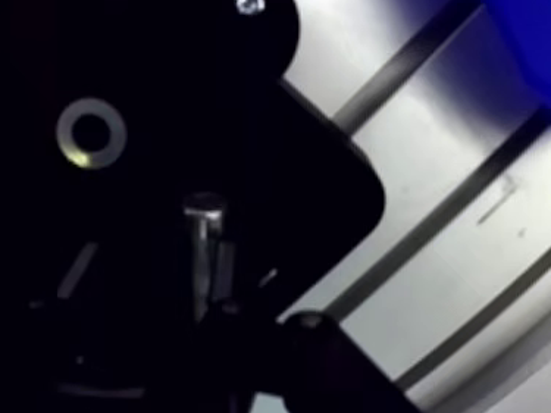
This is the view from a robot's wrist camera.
greater camera distance (the surface at (445, 341), the surface at (388, 75))	the surface at (445, 341)
depth of the surface at (431, 128)	18.2 cm
the surface at (516, 94) depth value	17.8 cm
farther of the surface at (410, 209) and the surface at (400, 376)	the surface at (400, 376)
